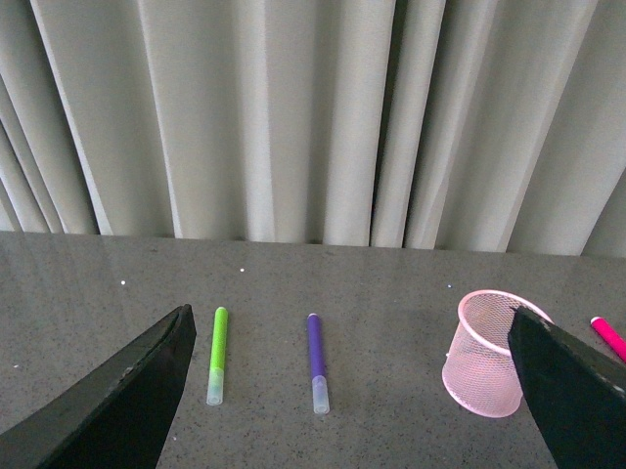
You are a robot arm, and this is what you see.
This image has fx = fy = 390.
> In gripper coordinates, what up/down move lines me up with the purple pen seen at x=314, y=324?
Down 26.2 centimetres.
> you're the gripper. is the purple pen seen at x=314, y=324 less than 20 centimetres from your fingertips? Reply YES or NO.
NO.
